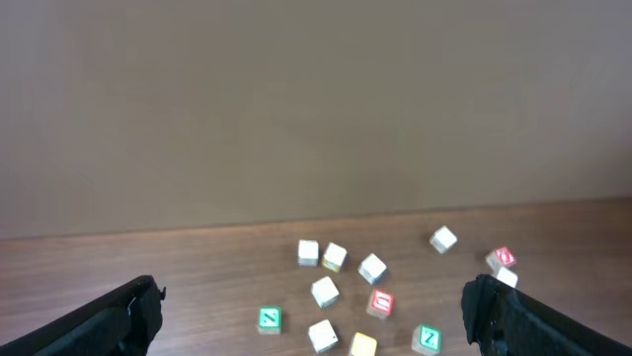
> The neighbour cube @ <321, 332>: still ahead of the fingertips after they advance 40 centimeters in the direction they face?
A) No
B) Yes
A)
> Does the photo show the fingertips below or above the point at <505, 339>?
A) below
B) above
B)
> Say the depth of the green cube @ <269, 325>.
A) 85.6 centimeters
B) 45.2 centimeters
B)
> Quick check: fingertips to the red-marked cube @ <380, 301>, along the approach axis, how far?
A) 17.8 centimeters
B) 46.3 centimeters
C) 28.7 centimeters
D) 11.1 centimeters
C)
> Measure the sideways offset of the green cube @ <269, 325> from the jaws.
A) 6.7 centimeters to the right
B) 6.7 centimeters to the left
B)
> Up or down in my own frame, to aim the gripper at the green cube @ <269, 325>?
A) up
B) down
B)
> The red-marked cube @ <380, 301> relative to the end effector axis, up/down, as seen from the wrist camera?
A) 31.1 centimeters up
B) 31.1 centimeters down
B)
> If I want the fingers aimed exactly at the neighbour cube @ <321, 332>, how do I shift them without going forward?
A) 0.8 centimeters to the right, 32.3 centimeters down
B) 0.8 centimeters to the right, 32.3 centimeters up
A)
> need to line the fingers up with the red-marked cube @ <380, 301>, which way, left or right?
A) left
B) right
B)
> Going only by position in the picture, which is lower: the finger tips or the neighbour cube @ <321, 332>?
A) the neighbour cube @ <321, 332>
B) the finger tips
A)
